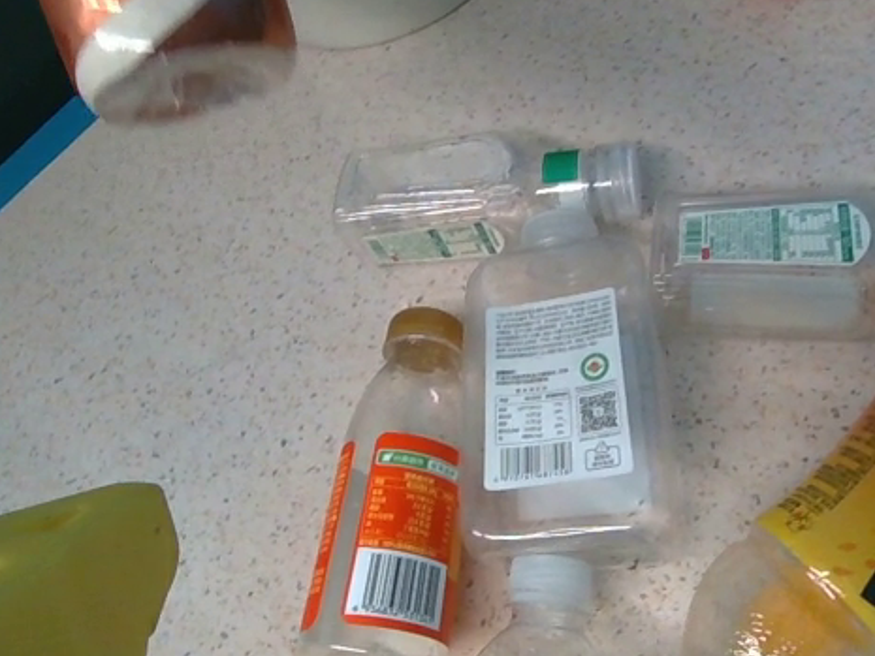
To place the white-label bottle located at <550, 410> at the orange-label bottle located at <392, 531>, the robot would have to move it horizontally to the left in the image.
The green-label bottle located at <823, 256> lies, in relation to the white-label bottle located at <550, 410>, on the right side of it in the image.
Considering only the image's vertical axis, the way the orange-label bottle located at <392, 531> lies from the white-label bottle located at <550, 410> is down.
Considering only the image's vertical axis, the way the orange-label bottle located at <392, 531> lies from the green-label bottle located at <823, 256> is down.
